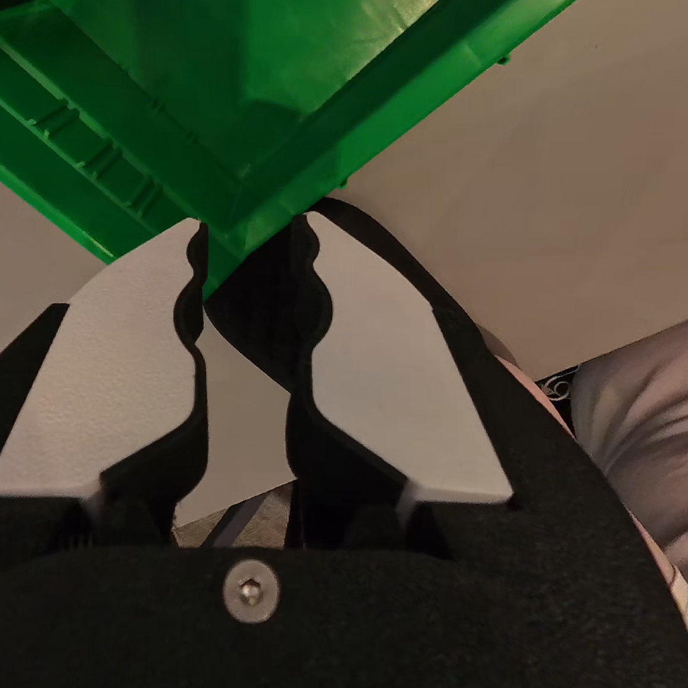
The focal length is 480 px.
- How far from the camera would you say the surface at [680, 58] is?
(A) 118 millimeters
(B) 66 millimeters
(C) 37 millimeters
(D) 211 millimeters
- D
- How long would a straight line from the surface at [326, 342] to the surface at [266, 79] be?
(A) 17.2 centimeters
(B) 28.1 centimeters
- A
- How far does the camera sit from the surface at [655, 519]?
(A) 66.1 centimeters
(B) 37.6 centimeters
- B
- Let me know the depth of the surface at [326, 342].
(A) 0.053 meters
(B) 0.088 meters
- B
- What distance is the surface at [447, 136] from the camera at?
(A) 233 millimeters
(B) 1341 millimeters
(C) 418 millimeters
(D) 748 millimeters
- A
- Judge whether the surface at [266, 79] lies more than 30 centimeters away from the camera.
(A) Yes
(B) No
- B
